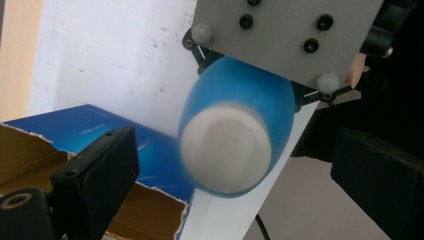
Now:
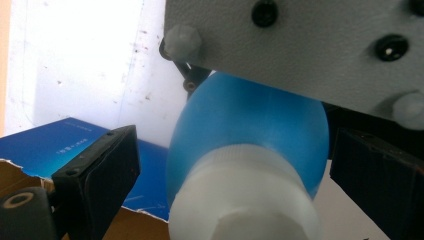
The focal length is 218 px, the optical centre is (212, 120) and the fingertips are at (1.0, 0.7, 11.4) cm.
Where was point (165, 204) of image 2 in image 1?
[176, 185]
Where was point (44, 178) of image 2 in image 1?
[71, 153]
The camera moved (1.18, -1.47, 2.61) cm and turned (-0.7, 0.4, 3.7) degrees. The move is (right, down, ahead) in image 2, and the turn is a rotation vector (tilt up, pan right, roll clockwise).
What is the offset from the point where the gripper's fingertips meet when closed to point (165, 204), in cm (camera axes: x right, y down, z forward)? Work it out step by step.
In image 1: (176, 185)
Lens distortion: small
Without the rotation = (176, 185) rotated by (0.7, -0.4, -3.7) degrees = (179, 184)
Shift in y = 184 − 204 = -20 px
Pixels from centre = 184 − 120 = 64 px
Depth = (focal length × move down − pixels from centre × move ahead) ÷ shift = (218 × (-1.47) − 64 × 2.61) ÷ (-20) = (-320.46 − 167.04) ÷ (-20) = -487.5 ÷ (-20) = 24.4 cm
Right of the camera = (x − centre x) × depth ÷ focal length = (165 − 212) × 24.4 ÷ 218 = -5.3 cm
Down from the camera = (y − centre y) × depth ÷ focal length = (204 − 120) × 24.4 ÷ 218 = 9.4 cm
Offset = (right, down, depth) − fingertips = (-5.3, 9.4, 24.4) − (1.0, 0.7, 11.4) = (-6.3, 8.7, 13.0) cm
If I closed now, would that point be between the fingertips? no
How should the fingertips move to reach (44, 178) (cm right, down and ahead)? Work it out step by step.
In image 1: (71, 153)
Lens distortion: small
Without the rotation = (71, 153) rotated by (0.7, -0.4, -3.7) degrees = (71, 160)
Shift in x = 71 − 44 = 27 px
Pixels from centre = 71 − 212 = -141 px
Depth = (focal length × move right − pixels from centre × move ahead) ÷ shift = (218 × 1.18 − (-141) × 2.61) ÷ 27 = (257.24 − (-368.01)) ÷ 27 = 625.25 ÷ 27 = 23.2 cm
Right of the camera ≈ -18.1 cm
Down from the camera ≈ 6.3 cm
Offset = (right, down, depth) − fingertips = (-18.1, 6.3, 23.2) − (1.0, 0.7, 11.4) = (-19.1, 5.6, 11.8) cm
If I closed now, would that point be between the fingertips? no
